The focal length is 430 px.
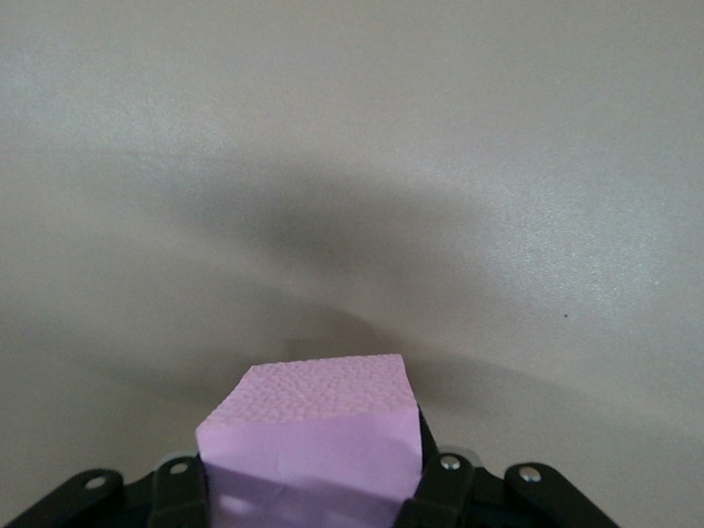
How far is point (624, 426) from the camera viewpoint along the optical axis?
190 mm

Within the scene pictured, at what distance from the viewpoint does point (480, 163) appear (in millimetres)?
193

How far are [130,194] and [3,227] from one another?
0.284ft

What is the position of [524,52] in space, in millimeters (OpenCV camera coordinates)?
(74, -94, 185)

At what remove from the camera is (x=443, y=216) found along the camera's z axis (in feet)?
0.65

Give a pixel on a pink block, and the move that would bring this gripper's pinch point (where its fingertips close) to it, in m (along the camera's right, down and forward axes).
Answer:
(314, 439), offset (0.000, -0.014, -0.053)

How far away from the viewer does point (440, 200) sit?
197 mm

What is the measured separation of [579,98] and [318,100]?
0.384ft

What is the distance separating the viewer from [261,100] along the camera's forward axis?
0.689ft

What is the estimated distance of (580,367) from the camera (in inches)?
7.54

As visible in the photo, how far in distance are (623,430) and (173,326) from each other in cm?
22.7

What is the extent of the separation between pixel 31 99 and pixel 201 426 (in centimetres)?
22.8

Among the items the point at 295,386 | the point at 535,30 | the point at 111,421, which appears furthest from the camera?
the point at 111,421

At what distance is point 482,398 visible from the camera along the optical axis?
201mm

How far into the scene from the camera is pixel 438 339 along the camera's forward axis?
20.3 cm

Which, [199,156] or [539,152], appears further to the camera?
[199,156]

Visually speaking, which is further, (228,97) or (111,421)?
(111,421)

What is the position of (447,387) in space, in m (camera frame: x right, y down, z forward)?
(0.044, 0.059, 0.204)
